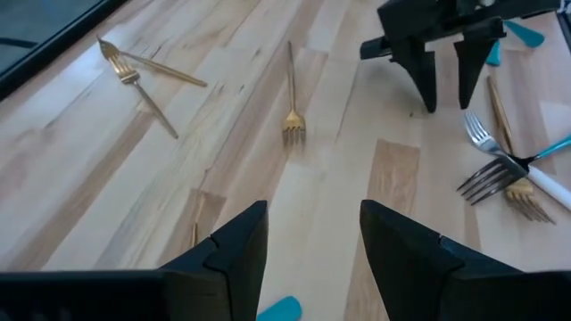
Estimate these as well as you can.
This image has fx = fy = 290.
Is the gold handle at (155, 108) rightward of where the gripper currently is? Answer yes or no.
no
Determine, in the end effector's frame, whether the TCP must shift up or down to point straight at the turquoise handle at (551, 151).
down
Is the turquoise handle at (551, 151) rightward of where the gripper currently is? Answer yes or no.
yes
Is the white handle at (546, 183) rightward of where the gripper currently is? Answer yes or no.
yes
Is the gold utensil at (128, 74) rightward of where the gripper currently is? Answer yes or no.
no
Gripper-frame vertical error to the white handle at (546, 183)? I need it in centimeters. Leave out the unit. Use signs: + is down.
5.5
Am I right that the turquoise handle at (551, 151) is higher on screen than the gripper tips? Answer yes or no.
yes
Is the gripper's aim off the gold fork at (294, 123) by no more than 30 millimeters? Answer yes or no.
yes
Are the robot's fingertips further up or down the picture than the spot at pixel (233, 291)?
up
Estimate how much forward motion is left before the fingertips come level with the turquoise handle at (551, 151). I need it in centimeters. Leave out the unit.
18.9
